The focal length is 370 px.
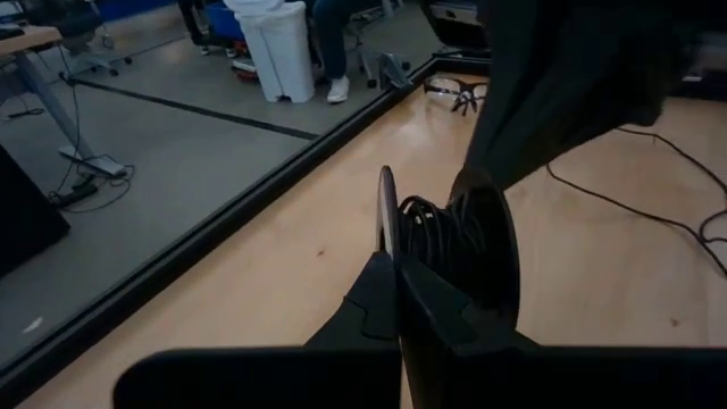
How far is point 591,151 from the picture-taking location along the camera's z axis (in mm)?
378

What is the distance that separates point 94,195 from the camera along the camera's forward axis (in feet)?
6.38

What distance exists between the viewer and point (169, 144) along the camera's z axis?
2331mm

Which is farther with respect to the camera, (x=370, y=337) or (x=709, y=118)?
(x=709, y=118)

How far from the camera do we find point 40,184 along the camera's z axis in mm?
2106

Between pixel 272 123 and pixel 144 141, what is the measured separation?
85.9cm

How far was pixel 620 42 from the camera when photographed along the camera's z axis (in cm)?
12.1

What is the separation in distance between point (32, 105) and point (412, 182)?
269.9cm

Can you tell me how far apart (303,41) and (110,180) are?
4.699 ft

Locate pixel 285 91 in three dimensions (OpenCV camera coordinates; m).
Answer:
(-0.571, -0.827, 2.613)

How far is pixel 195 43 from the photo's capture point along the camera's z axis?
3.67 m

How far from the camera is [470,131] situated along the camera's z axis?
0.44 metres

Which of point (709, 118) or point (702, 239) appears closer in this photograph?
point (702, 239)

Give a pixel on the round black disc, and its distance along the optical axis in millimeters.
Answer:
(483, 245), 131 millimeters

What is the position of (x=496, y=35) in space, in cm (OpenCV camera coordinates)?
(5.3, -7.0, 14.8)

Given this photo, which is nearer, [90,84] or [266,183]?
[266,183]

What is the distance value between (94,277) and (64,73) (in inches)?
128.02

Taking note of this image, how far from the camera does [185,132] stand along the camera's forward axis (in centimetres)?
246.1
